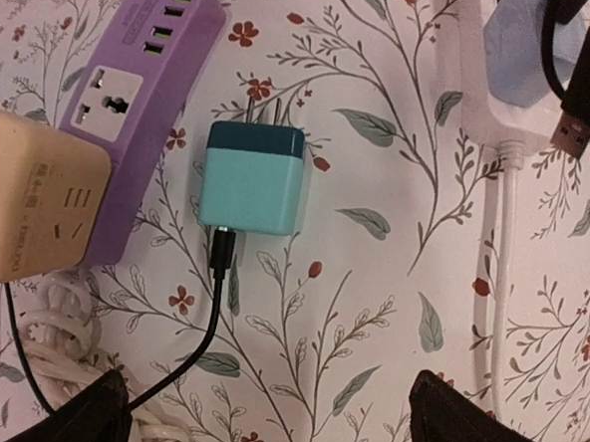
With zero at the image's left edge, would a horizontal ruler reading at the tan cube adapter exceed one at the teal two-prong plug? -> no
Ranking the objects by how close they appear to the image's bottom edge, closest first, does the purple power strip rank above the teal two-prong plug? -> no
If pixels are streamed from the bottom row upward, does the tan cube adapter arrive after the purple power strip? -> no
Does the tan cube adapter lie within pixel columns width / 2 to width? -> no
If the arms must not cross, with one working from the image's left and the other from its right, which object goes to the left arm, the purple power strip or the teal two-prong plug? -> the purple power strip
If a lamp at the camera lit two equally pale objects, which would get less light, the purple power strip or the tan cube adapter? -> the purple power strip
